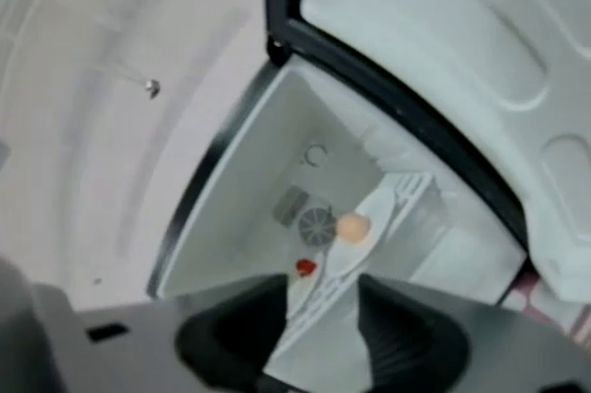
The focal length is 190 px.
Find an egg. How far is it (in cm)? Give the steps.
Position in the image: (353, 228)
Opposite edges: (338, 220), (366, 235)
Span in pixels = sqrt((366 - 338)**2 + (235 - 220)**2) = 32 px
Actual span ~ 4.1 cm
Depth = focal length * actual span / span in pixels = 190 * 4.1 / 32 = 24.3 cm
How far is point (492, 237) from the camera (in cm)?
22.0
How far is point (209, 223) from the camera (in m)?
0.232
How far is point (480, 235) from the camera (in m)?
0.256
